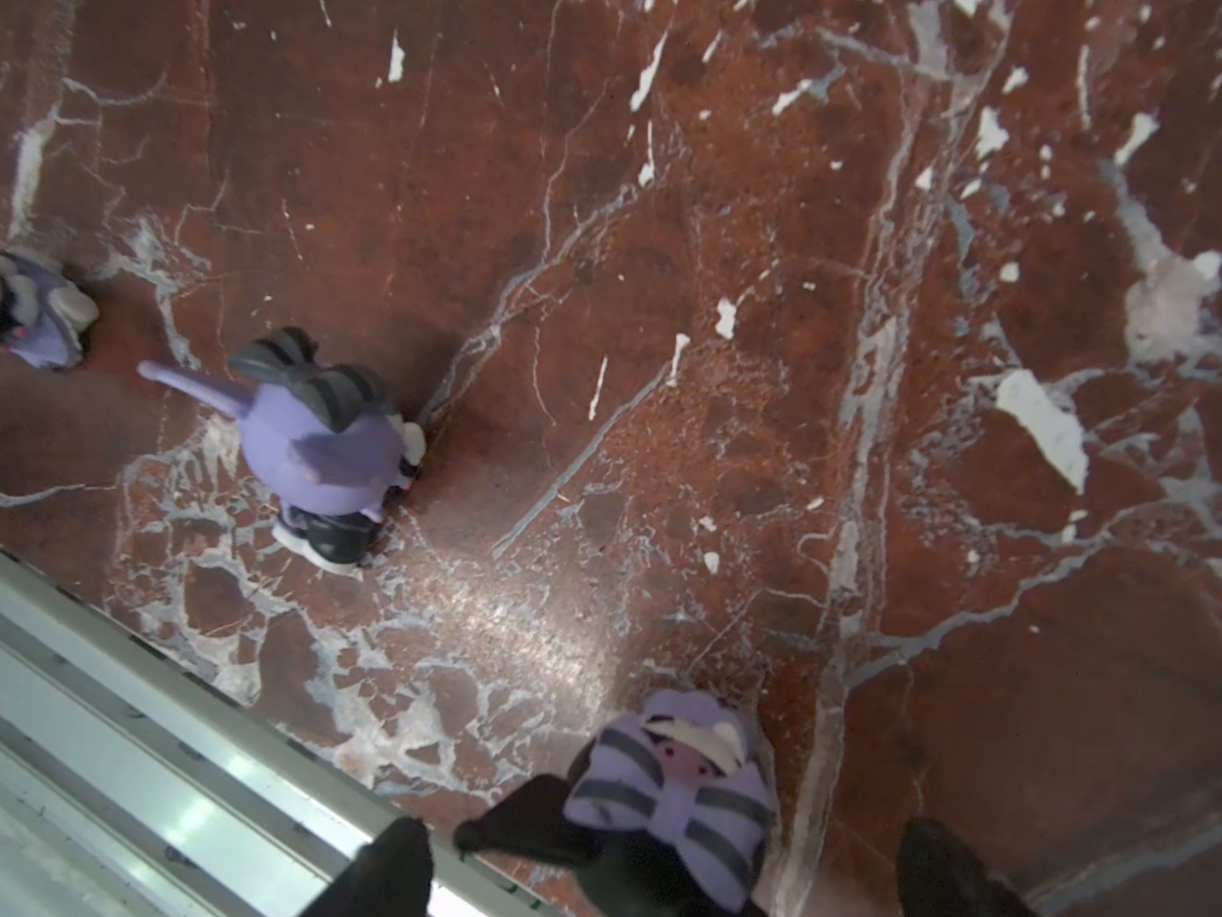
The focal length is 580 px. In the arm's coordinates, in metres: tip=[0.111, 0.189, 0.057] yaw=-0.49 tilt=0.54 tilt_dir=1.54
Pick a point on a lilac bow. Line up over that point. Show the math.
Lilac bow: pixel (674, 798)
Going straight down, the gripper lands at: (671, 802)
Offset right in the image ≈ 0.001 m
Offset up in the image ≈ 0.000 m
Image right, in the arm's axes = (cos(yaw), sin(yaw)) = (cos(-0.49), sin(-0.49)) = (0.882, -0.471)
Image up, in the arm's axes = (-sin(yaw), cos(yaw)) = (0.471, 0.882)
Move = offset right × image right + offset up × image up = 0.001 × (0.882, -0.471) + 0.000 × (0.471, 0.882) = (0.001, 0.000) m
New position = tip + move = (0.111, 0.189) + (0.001, 0.000) = (0.112, 0.189) m
Length of the move = √(0.001² + 0.000²) = 0.001 m
Lined up before the move (within 0.02 m)? 0.001 < 0.02, so yes
